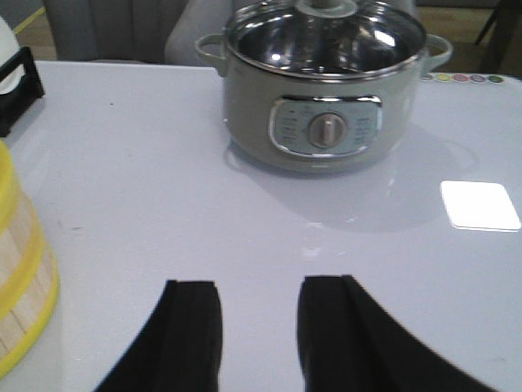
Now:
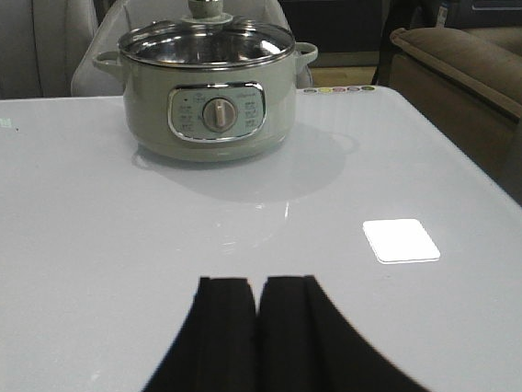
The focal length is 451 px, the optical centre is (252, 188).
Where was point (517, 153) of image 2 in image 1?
out of view
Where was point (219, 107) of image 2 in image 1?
[328, 122]
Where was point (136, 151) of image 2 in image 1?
[228, 145]
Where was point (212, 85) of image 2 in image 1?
[324, 98]
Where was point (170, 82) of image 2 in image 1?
[276, 90]
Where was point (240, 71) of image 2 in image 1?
[357, 84]
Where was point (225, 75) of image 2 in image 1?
[339, 88]
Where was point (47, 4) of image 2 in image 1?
out of view
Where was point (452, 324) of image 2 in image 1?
out of view
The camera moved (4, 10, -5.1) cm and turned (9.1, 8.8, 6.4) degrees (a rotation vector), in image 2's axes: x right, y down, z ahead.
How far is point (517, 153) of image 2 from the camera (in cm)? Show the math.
Match in image 1: out of view, so can't triangulate
Depth ≈ 75.1 cm
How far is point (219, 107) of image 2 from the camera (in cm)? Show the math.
Match in image 1: (328, 122)
Lens distortion: small
Without the rotation = (328, 122) rotated by (-9.1, -8.8, -6.4) degrees = (254, 190)
Parallax in y = 190 - 107 = 83 px
Pixels from centre = 190 - 188 = 2 px
Depth = (focal length × move down - pixels from centre × move ahead) / parallax = (451 × 10 - 2 × (-5.1)) / 83 = (4510 - (-10.2)) / 83 = 4520.2 / 83 = 54.5 cm
